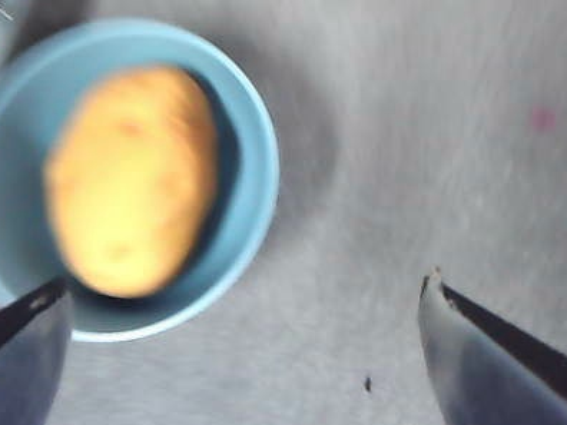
**If a printed copy of the photo were rotated by 180 degrees twice, where would the potato be, left or right? Answer in JSON.**
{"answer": "left"}

**Would turning the camera right swing it away from or toward the potato? Answer in JSON.**
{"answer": "away from"}

